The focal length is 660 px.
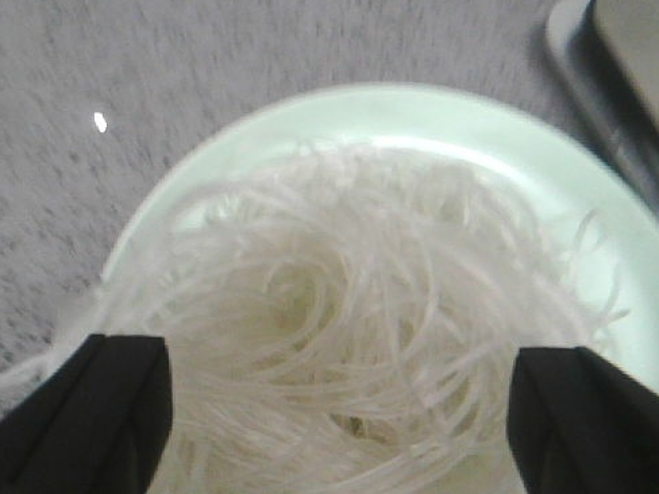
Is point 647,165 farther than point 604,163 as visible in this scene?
No

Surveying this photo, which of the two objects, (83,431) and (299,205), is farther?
(299,205)

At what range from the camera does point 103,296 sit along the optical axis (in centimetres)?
19.5

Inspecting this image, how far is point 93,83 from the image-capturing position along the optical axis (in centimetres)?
24.6

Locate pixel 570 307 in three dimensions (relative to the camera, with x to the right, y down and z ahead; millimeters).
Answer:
(77, 19, 210)

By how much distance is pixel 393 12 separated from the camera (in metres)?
0.263

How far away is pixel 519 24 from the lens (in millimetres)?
263

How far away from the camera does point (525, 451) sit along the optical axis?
0.325 feet

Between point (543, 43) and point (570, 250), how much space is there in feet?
0.300

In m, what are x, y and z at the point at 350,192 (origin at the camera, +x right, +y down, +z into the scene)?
(0.007, -0.018, 0.222)

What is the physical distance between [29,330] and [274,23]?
14.3 centimetres

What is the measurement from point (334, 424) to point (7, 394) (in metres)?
0.100

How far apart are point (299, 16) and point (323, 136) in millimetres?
64

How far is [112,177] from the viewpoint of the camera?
0.232 metres

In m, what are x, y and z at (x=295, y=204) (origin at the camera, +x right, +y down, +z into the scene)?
(-0.011, -0.014, 0.218)

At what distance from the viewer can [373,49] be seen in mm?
256

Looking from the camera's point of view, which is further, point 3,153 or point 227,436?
point 3,153

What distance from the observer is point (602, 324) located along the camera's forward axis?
210mm

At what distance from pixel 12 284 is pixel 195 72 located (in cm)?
9.8

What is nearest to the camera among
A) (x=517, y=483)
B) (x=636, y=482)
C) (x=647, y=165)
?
(x=636, y=482)

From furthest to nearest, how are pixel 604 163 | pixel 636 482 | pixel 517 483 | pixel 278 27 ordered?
pixel 278 27 → pixel 604 163 → pixel 517 483 → pixel 636 482

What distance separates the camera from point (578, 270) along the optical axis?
8.50 inches

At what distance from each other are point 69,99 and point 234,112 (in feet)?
0.195
